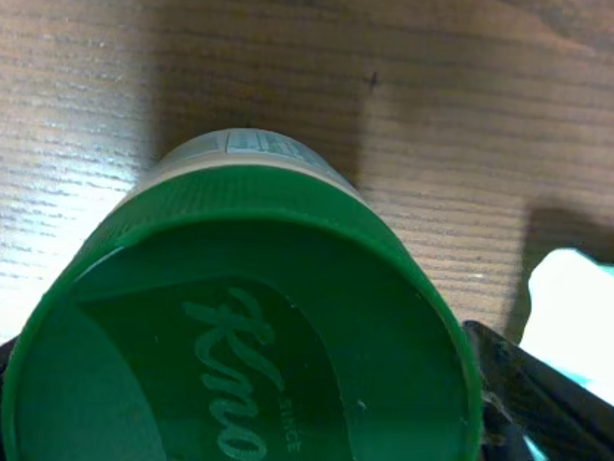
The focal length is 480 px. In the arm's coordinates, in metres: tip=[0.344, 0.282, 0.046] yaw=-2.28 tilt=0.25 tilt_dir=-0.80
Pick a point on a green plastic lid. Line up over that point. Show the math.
Green plastic lid: pixel (242, 336)
Spot straight below the gripper: (248, 274)
Gap right in the image ~ -0.001 m
Gap up in the image ~ 0.021 m (as if seen from straight overhead; perspective puts the point's pixel below the landing spot)
Image right, in the arm's axes = (cos(yaw), sin(yaw)) = (cos(-2.28), sin(-2.28)) = (-0.651, -0.759)
Image up, in the arm's axes = (-sin(yaw), cos(yaw)) = (0.759, -0.651)
Move = gap right * image right + gap up * image up = -0.001 * (-0.651, -0.759) + 0.021 * (0.759, -0.651) = (0.017, -0.013) m
Target = tip + move = (0.344, 0.282) + (0.017, -0.013) = (0.361, 0.269) m
Distance to move = sqrt(0.017**2 + (-0.013)**2) = 0.021 m
Lined up already (within 0.02 m)? 0.021 >= 0.02, so no
